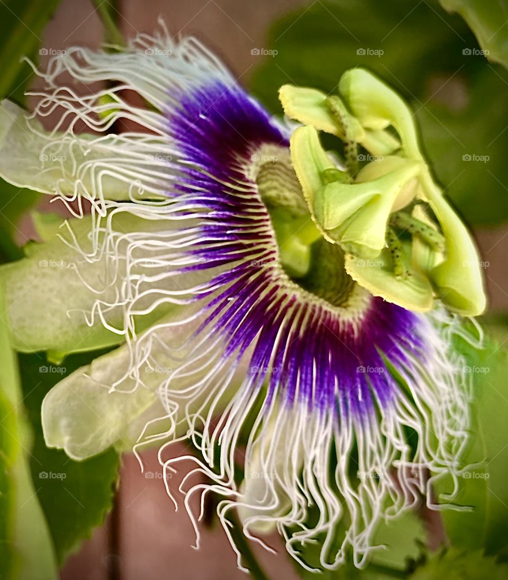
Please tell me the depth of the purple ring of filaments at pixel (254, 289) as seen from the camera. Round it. 4 inches
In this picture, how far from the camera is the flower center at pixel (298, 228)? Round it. 4 inches
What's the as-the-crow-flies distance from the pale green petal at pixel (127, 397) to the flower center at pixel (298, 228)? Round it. 1 inch
